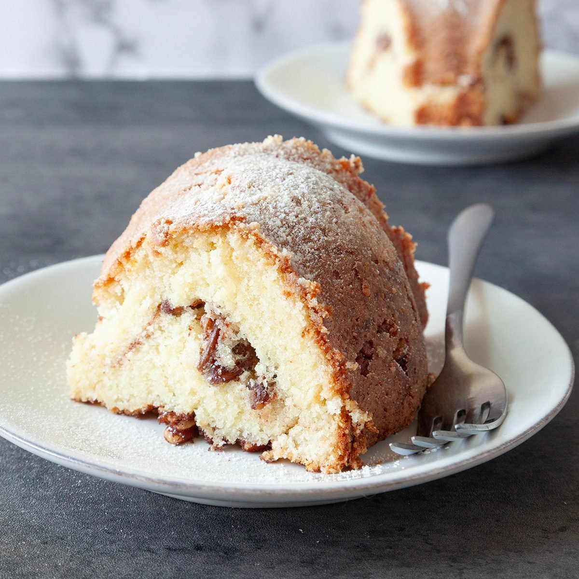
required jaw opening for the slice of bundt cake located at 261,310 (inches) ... 3.5
